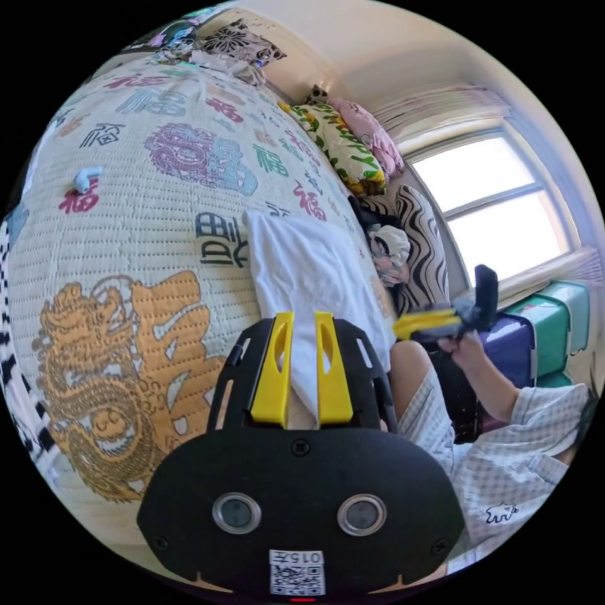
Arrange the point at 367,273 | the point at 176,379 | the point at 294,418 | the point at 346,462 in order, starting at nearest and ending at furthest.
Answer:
the point at 346,462 → the point at 176,379 → the point at 294,418 → the point at 367,273

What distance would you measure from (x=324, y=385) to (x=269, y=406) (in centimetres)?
2.5

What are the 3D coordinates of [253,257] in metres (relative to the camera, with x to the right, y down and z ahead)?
(-0.049, -0.051, 0.164)

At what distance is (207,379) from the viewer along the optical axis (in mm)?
114

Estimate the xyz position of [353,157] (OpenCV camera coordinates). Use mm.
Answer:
(267, -823, 726)

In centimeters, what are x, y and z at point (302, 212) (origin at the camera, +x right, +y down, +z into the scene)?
(-0.4, -17.6, 29.2)

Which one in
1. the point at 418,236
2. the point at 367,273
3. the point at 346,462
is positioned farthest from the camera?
the point at 418,236

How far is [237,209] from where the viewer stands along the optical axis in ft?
0.582

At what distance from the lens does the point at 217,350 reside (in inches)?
4.97

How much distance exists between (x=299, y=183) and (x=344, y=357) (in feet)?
1.240

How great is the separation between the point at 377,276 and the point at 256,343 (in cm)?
61.3

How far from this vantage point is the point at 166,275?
110 mm

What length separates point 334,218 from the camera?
0.417m

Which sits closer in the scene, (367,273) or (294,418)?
(294,418)

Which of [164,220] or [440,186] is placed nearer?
[164,220]

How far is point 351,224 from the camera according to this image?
1.800ft

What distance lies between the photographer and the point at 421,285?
63.0 cm

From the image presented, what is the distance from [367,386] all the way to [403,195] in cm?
114.4

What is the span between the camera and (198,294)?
0.415ft

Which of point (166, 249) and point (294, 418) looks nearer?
point (166, 249)

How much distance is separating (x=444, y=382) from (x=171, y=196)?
929 mm

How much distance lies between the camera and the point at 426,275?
63.0cm

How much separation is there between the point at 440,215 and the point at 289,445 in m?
1.497
